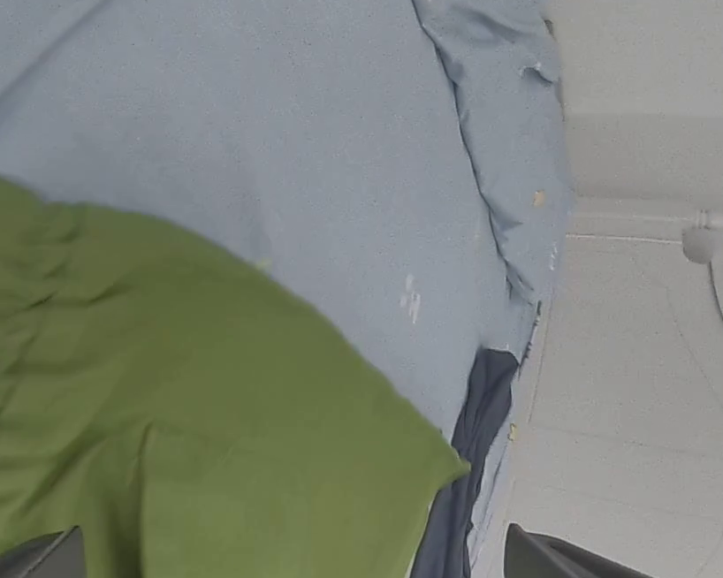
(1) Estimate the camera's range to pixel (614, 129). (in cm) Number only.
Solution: 149.2
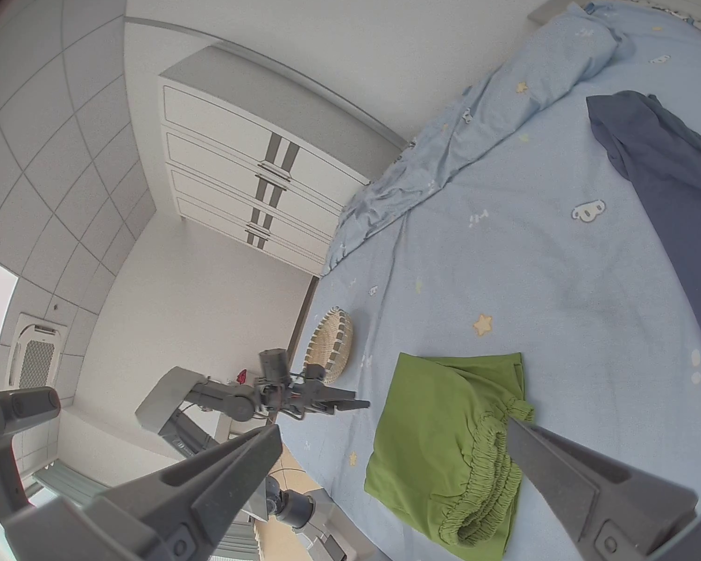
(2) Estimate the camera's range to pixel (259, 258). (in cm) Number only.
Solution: 374.3
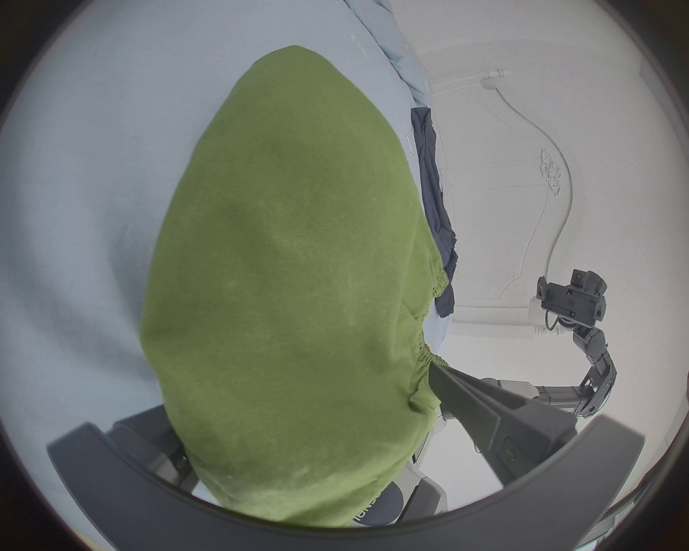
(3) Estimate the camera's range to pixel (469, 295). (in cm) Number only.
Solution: 74.0
